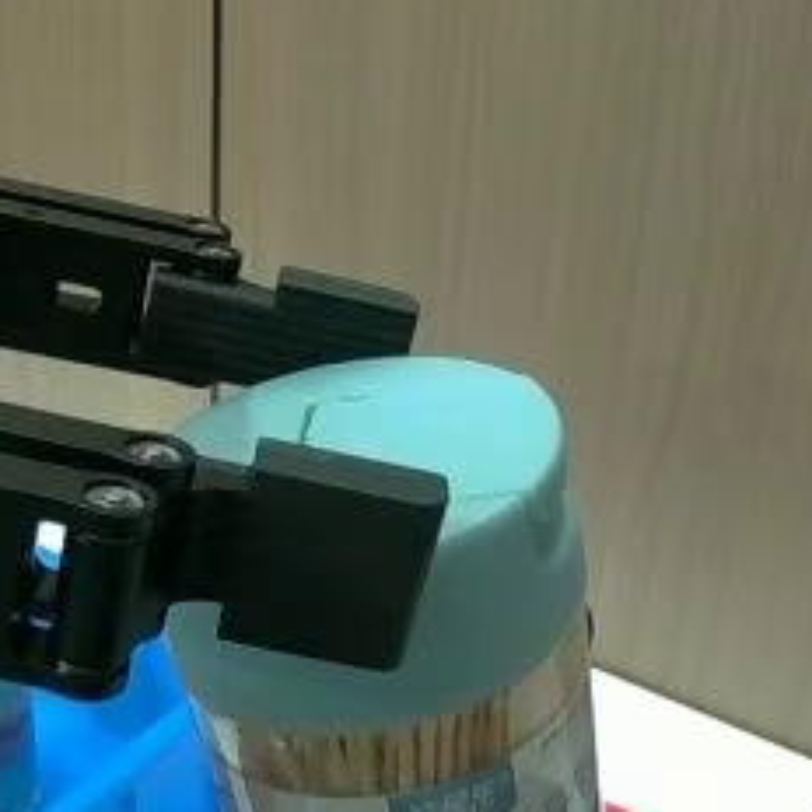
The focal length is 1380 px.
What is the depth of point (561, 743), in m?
0.157
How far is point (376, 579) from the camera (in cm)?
13.9
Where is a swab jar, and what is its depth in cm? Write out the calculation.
Pixel: (418, 771)
Endpoints: (216, 742), (593, 711)
Size in the image = √((593 - 216)² + (742 - 711)²) = 378 px
Physical size ≈ 4.4 cm
Distance from the camera = focal length × physical size / size in the image = 1380 × 4.4 / 378 = 16.1 cm
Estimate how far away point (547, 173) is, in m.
0.550
